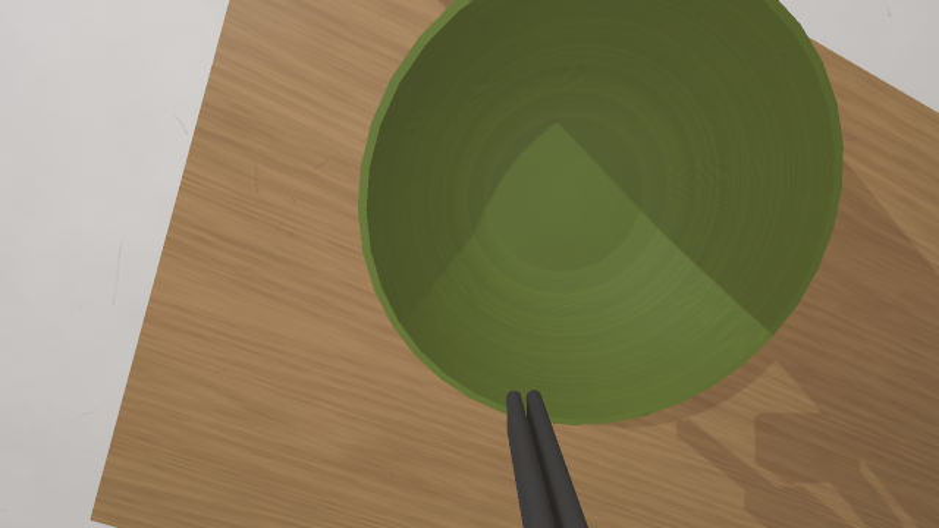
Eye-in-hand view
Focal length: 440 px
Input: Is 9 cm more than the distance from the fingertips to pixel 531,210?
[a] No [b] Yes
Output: a
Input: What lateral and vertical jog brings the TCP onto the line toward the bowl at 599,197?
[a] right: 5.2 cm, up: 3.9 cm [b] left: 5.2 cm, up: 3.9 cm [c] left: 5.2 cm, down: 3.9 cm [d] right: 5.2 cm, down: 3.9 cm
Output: a
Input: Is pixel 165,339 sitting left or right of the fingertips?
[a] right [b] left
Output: b
